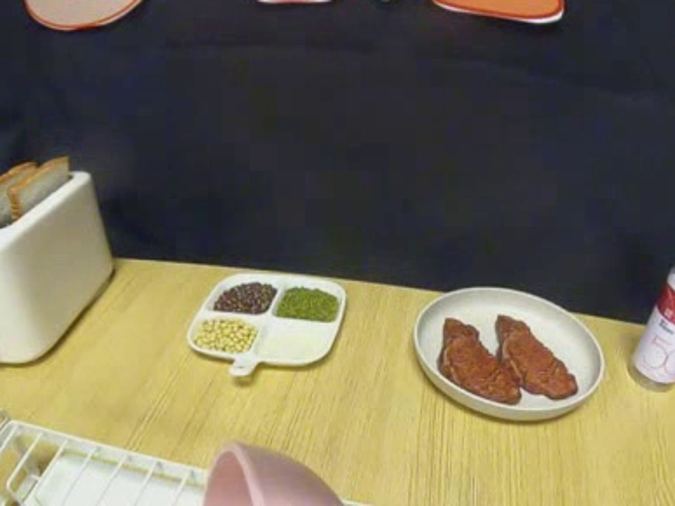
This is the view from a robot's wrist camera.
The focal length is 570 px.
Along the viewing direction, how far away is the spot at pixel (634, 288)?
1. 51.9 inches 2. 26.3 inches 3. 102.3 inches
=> 2.
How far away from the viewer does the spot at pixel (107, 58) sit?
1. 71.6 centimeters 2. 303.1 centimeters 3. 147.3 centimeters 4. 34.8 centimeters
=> 1.
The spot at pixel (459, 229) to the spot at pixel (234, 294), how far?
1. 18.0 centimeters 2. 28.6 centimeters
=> 2.
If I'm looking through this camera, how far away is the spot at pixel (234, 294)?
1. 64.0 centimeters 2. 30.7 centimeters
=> 1.
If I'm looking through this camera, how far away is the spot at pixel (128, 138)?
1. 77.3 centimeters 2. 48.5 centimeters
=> 1.
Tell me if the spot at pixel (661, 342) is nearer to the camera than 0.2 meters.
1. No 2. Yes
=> 1.
